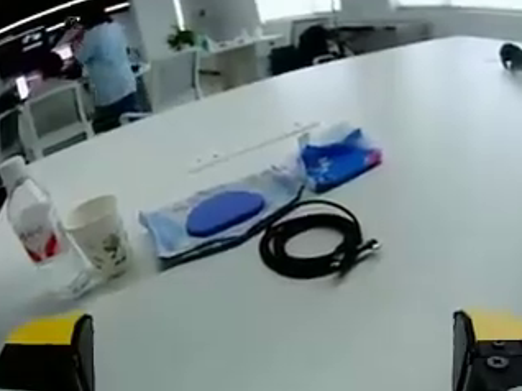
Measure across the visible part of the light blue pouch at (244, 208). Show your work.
Actual size ≈ 20.3 cm
Endpoints: (153, 240), (303, 189)
Size in pixels = √((303 − 153)² + (240 − 189)²) = 158 px
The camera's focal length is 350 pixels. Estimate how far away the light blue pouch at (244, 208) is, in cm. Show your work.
Depth = focal length × actual size ÷ size in pixels = 350 × 20.3 ÷ 158 = 45.0 cm
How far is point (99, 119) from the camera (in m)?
2.075
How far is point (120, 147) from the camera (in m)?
0.891
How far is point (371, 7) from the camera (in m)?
2.877
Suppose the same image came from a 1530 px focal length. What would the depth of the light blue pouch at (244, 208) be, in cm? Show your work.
Depth = focal length × actual size ÷ size in pixels = 1530 × 20.3 ÷ 158 = 196.6 cm
